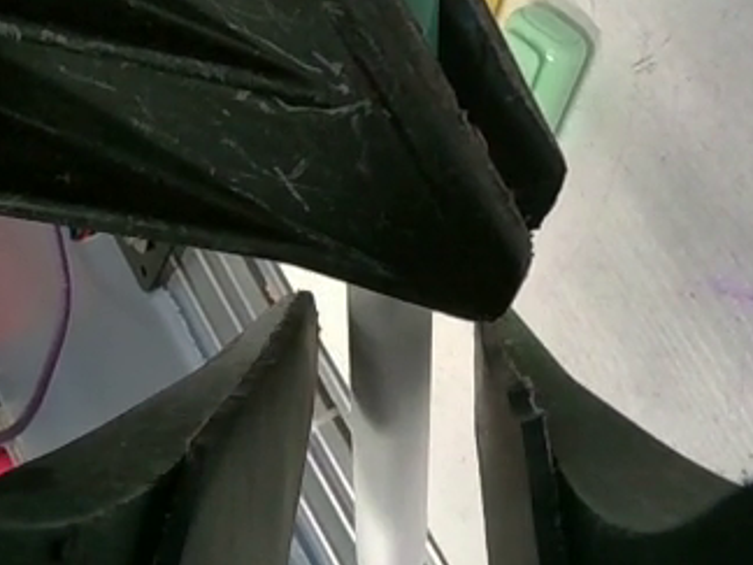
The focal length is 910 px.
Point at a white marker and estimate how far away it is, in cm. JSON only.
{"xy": [389, 331], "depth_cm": 13.7}
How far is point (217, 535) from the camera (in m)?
0.08
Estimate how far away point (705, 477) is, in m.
0.08
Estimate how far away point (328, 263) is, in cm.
11.3
